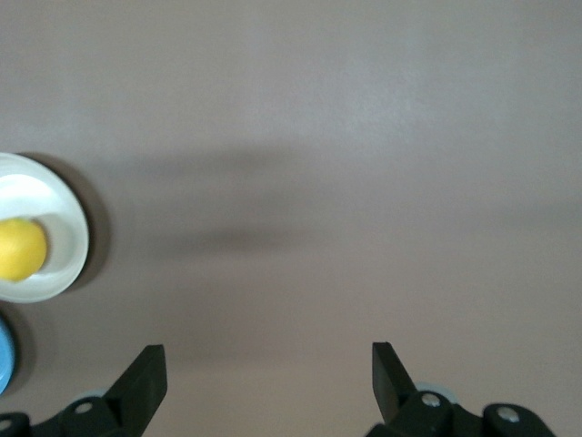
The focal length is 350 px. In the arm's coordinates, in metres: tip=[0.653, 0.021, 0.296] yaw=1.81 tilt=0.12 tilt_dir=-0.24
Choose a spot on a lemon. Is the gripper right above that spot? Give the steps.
Lemon: at (23, 238)
Spot straight below the gripper: (294, 215)
Offset right in the picture ≈ -0.329 m
Offset up in the picture ≈ -0.018 m
Picture right, in the arm's axes = (cos(yaw), sin(yaw)) = (cos(1.81), sin(1.81)) = (-0.237, 0.972)
Picture up, in the arm's axes = (-sin(yaw), cos(yaw)) = (-0.972, -0.237)
Move = offset right * picture right + offset up * picture up = -0.329 * (-0.237, 0.972) + (-0.018) * (-0.972, -0.237) = (0.095, -0.316) m
New position = tip + move = (0.653, 0.021) + (0.095, -0.316) = (0.748, -0.295) m
Length of the move = sqrt(0.095^2 + (-0.316)^2) = 0.330 m
Lined up (within 0.02 m)? 0.330 >= 0.02, so no
